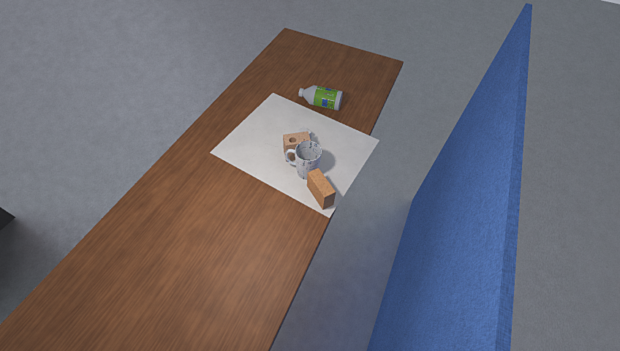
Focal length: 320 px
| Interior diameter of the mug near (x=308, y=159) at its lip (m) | 0.074 m |
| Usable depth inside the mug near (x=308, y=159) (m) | 0.097 m |
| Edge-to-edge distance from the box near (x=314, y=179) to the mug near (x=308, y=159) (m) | 0.010 m |
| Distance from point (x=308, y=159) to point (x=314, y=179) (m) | 0.125 m |
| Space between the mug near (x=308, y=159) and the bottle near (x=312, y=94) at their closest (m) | 0.245 m |
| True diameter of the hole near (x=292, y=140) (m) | 0.023 m |
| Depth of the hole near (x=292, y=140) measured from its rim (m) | 0.022 m |
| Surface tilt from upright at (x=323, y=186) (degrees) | 89 degrees |
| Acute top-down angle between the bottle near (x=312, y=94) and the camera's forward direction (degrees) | 77 degrees |
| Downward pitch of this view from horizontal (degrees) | 54 degrees |
